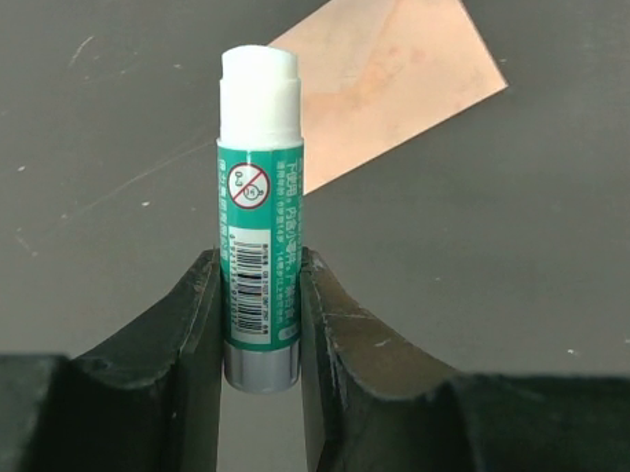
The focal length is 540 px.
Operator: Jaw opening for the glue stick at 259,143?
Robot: about 1.8cm
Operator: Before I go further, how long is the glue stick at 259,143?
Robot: about 7.7cm
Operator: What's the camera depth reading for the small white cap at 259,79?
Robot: about 11.1cm
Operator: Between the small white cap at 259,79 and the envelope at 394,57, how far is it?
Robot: about 23.8cm
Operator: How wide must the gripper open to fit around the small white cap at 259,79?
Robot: about 1.7cm
